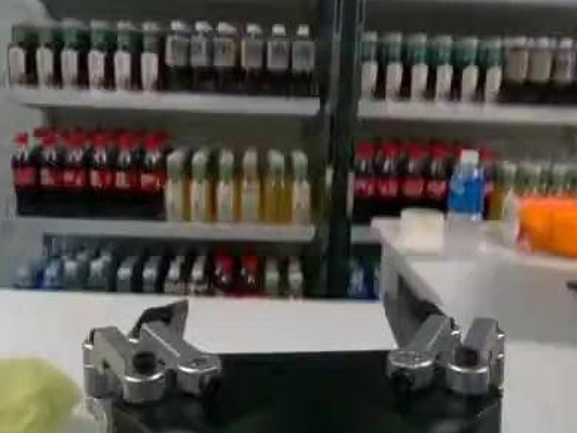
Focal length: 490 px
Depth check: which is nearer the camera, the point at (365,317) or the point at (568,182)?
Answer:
the point at (365,317)
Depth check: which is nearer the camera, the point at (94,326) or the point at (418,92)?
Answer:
the point at (94,326)
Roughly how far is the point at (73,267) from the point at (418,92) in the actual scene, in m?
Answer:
1.12 m
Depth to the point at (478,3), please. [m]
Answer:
1.41 m
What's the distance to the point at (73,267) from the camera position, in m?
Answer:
1.41 m
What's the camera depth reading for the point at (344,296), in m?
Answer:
1.40 m
